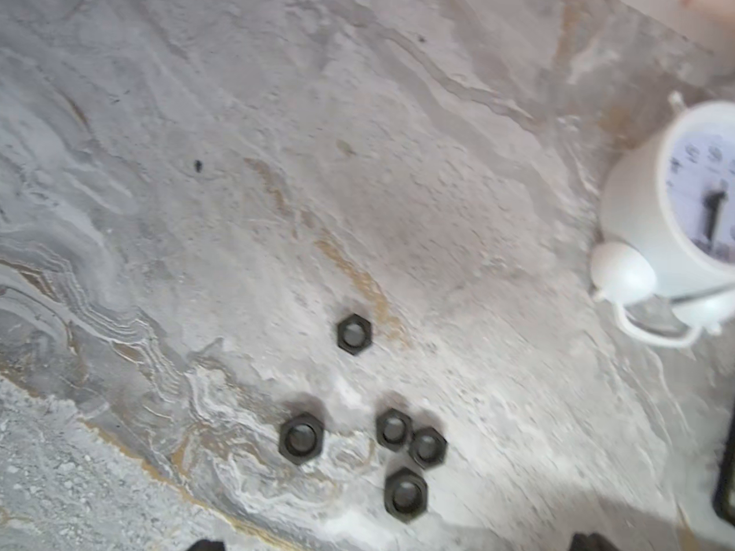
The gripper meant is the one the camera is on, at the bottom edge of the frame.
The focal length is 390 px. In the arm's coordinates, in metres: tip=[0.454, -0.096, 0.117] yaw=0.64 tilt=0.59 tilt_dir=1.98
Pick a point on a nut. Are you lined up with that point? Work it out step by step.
Nut: at (405, 486)
Going straight down, the gripper lands at: (368, 458)
Error right in the picture ≈ 0.019 m
Error up in the picture ≈ -0.013 m
Picture right, in the arm's axes = (cos(yaw), sin(yaw)) = (cos(0.64), sin(0.64)) = (0.802, 0.597)
Picture up, in the arm's axes = (-sin(yaw), cos(yaw)) = (-0.597, 0.802)
Move = error right × picture right + error up × picture up = 0.019 × (0.802, 0.597) + (-0.013) × (-0.597, 0.802) = (0.023, 0.001) m
New position = tip + move = (0.454, -0.096) + (0.023, 0.001) = (0.477, -0.095) m
Length of the move = √(0.023² + 0.001²) = 0.023 m
Lined up (within 0.02 m)? 0.023 ≥ 0.02, so no
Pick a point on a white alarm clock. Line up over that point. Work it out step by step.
White alarm clock: at (703, 197)
Going straight down, the gripper lands at: (368, 458)
Error right in the picture ≈ 0.171 m
Error up in the picture ≈ 0.124 m
Picture right, in the arm's axes = (cos(yaw), sin(yaw)) = (cos(0.64), sin(0.64)) = (0.802, 0.597)
Picture up, in the arm's axes = (-sin(yaw), cos(yaw)) = (-0.597, 0.802)
Move = error right × picture right + error up × picture up = 0.171 × (0.802, 0.597) + 0.124 × (-0.597, 0.802) = (0.063, 0.202) m
New position = tip + move = (0.454, -0.096) + (0.063, 0.202) = (0.517, 0.106) m
Length of the move = √(0.063² + 0.202²) = 0.212 m
Lined up to begin with (within 0.02 m)? 0.212 ≥ 0.02, so no
